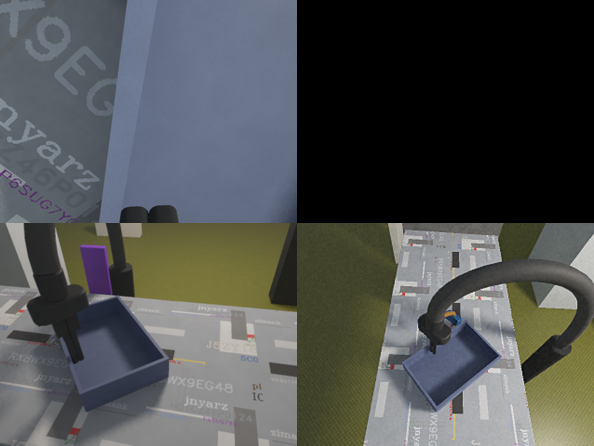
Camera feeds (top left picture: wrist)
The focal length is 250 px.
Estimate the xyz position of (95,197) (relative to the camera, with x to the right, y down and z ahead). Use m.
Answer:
(-0.035, 0.056, 0.163)

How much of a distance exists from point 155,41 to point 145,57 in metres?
0.057

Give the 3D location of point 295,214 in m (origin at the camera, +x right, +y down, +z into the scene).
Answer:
(0.101, 0.071, 0.173)

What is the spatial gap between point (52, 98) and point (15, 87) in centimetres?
1.9

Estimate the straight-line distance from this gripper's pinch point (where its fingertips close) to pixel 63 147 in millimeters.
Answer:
62

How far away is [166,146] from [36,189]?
87mm

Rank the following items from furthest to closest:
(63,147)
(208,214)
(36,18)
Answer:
(208,214) → (63,147) → (36,18)

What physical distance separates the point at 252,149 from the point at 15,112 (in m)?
0.136

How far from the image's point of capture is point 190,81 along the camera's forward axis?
0.129m

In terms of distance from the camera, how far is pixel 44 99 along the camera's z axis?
133 millimetres

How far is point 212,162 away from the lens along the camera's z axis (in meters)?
0.151

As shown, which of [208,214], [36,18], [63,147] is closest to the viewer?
[36,18]

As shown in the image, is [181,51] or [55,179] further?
[55,179]

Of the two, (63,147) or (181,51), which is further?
(63,147)

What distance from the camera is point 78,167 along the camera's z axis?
0.501ft

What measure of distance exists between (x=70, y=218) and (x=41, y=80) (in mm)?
97

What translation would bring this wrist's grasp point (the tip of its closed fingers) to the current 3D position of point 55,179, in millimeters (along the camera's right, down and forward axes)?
(-58, -7, 33)

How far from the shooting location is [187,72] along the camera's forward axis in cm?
12.7

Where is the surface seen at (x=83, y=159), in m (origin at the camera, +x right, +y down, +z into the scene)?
(-0.039, 0.029, 0.150)

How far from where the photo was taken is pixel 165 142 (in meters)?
0.144

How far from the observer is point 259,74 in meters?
0.129

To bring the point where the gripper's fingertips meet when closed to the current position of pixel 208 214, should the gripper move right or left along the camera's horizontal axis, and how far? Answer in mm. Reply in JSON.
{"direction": "right", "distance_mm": 41}

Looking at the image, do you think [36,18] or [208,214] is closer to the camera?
[36,18]

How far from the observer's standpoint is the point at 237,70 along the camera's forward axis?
0.128 metres

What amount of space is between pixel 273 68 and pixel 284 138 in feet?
0.145

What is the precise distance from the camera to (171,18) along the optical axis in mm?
116
